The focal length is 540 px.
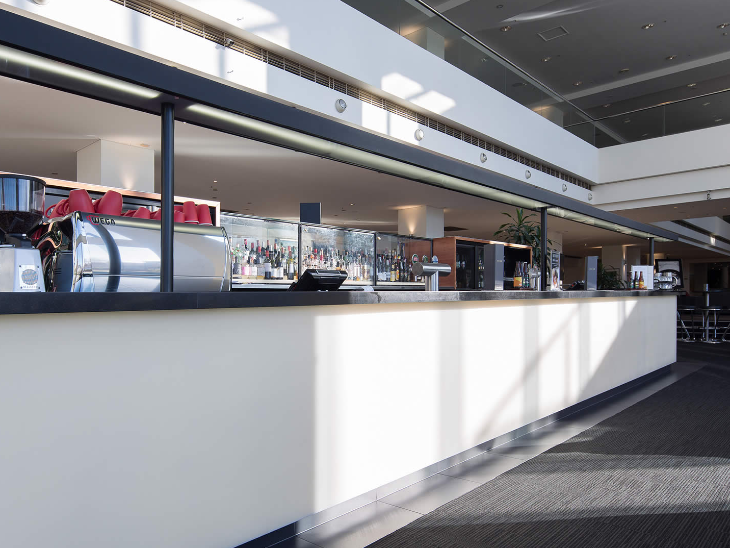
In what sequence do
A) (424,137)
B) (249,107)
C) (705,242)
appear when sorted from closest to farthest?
(249,107), (424,137), (705,242)

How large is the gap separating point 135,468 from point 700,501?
2425 millimetres

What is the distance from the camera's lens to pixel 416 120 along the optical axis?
802cm

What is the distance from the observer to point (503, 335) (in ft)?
11.1

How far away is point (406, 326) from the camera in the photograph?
8.48ft

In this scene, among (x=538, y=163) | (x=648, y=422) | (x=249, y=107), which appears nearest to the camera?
(x=249, y=107)

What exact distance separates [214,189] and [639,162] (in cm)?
899

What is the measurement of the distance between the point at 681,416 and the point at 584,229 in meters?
11.4

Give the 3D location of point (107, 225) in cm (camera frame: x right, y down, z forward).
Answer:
(-82, -15, 165)

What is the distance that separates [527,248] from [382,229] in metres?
6.68

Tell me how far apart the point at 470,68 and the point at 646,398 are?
604 centimetres

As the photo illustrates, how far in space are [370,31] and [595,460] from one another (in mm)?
5687

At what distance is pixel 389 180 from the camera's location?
8.74 m

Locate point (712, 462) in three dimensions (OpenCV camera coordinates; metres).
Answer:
(1.90, 1.03, 3.22)

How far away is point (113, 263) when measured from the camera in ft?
5.34

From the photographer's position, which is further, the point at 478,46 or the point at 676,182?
the point at 676,182

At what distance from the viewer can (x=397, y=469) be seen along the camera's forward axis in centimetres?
254

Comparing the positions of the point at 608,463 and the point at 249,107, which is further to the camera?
the point at 608,463

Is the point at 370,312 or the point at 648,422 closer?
the point at 370,312

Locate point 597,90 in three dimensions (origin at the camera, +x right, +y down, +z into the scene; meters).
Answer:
(5.82, -4.66, 14.46)

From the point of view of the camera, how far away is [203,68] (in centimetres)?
498

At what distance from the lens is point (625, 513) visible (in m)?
2.42

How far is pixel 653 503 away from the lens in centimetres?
254
